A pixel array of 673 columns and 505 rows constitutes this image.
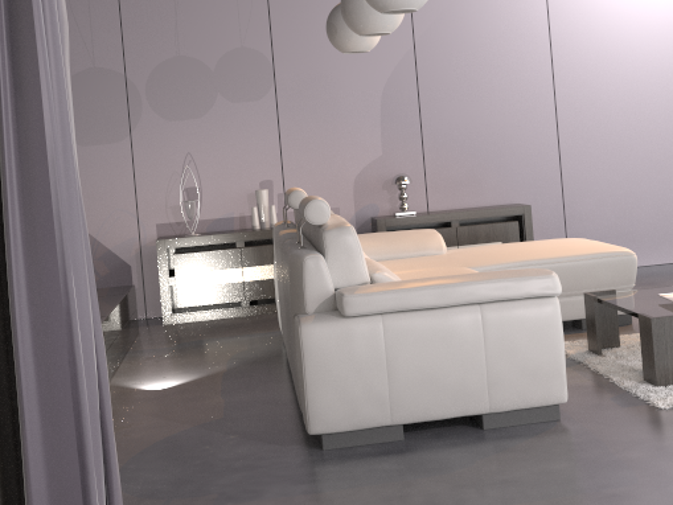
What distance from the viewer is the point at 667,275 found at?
25.8 feet

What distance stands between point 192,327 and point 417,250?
179cm

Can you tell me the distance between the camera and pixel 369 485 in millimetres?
3639

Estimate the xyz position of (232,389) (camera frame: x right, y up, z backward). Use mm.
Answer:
(-462, -610, -5407)

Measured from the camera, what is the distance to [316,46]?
26.8ft

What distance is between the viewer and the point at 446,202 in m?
8.34

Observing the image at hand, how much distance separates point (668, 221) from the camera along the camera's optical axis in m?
8.48

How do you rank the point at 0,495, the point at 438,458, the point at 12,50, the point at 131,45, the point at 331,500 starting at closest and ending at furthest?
1. the point at 12,50
2. the point at 0,495
3. the point at 331,500
4. the point at 438,458
5. the point at 131,45

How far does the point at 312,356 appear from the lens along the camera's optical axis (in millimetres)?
4066

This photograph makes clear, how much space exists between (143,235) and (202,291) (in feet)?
2.23

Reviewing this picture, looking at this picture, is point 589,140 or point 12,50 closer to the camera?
point 12,50

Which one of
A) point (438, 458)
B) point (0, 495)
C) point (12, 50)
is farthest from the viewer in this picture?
point (438, 458)

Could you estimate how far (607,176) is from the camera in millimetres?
8417

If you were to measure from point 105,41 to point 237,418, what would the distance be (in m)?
4.07

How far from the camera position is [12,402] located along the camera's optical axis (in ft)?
8.82

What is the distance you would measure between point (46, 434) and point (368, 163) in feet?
19.4

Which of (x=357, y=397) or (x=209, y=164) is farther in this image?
(x=209, y=164)

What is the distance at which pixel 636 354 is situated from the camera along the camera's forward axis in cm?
515

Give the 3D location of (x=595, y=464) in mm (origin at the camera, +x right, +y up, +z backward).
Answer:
(795, -651, -3590)

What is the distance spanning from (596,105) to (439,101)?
117cm

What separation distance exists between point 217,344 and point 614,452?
3450 mm

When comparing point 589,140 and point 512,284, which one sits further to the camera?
point 589,140

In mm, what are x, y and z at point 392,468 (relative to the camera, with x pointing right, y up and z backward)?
(181, -687, -3803)
